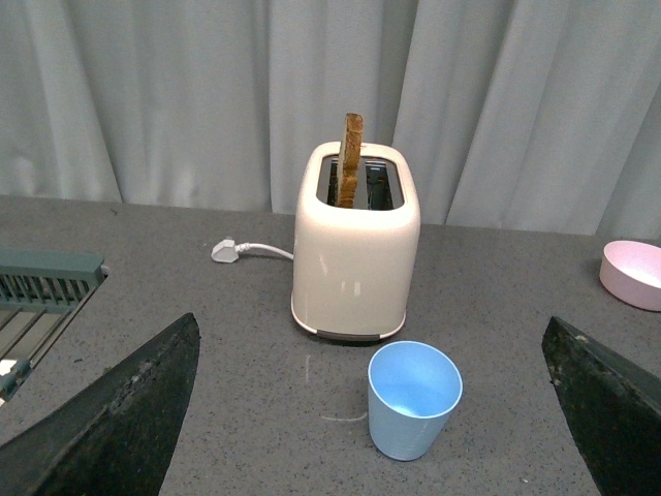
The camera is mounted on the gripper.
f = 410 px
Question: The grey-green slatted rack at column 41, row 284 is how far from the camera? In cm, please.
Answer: Roughly 58.7 centimetres.

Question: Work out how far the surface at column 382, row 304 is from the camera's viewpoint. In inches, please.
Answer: Close to 17.5 inches.

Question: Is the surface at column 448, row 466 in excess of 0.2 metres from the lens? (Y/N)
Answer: Y.

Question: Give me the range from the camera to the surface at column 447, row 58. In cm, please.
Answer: About 57.8 centimetres.

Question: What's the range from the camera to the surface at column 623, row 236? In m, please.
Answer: 0.724 metres from the camera.

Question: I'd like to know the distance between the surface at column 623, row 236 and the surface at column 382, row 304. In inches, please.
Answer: They're about 21.6 inches apart.

